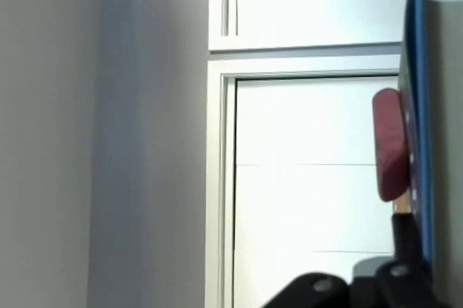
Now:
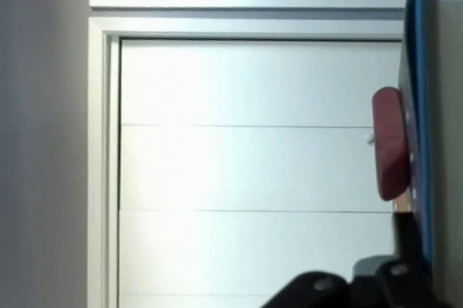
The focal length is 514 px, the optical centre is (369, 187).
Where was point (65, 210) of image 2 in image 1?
[184, 248]
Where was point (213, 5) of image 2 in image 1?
[326, 43]
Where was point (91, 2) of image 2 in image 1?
[210, 46]
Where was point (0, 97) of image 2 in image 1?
[127, 139]
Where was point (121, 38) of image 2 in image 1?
[236, 80]
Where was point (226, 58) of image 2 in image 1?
[338, 95]
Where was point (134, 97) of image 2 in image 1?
[249, 137]
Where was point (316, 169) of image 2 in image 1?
hidden
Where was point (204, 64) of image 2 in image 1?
[316, 103]
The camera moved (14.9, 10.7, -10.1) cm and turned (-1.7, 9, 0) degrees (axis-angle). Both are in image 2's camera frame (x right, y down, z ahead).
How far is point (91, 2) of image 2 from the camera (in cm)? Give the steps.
In image 1: (210, 46)
Lens distortion: small
With the camera's turn undone = (210, 46) rotated by (1.7, -9, 0) degrees = (114, 20)
Shift in x = 114 - 91 = 23 px
Pixels from centre = 114 - 369 = -255 px
Depth = (focal length × move right - pixels from centre × move ahead) / shift = (514 × 14.9 - (-255) × (-10.1)) / 23 = (7658.6 - 2575.5) / 23 = 5083.1 / 23 = 221.0 cm
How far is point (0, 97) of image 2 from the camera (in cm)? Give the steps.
In image 1: (127, 139)
Lens distortion: small
With the camera's turn undone = (127, 139) rotated by (1.7, -9, 0) degrees = (18, 118)
Shift in y = 118 - 97 = 21 px
Pixels from centre = 118 - 187 = -69 px
Depth = (focal length × move down - pixels from centre × move ahead) / shift = (514 × 10.7 - (-69) × (-10.1)) / 21 = (5499.8 - 696.9) / 21 = 4802.9 / 21 = 228.7 cm
